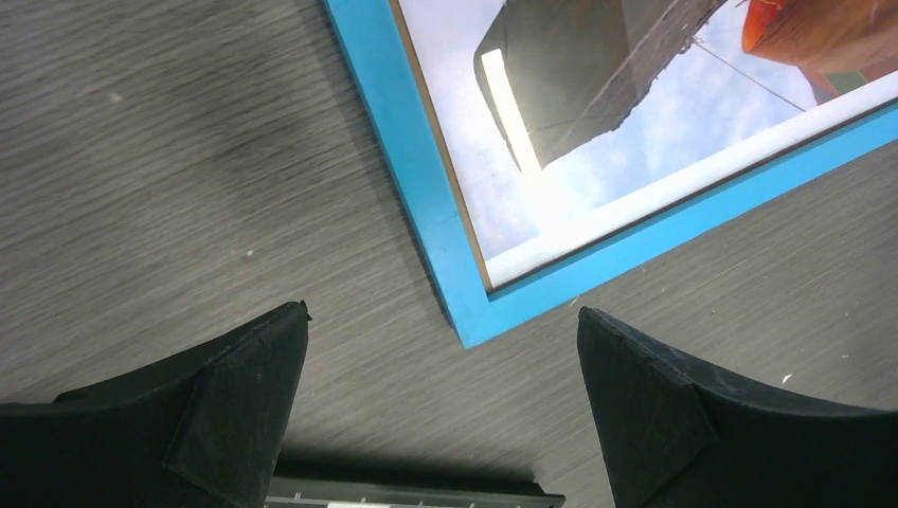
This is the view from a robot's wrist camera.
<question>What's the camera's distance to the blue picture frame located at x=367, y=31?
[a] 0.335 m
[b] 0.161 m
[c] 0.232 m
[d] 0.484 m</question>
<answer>b</answer>
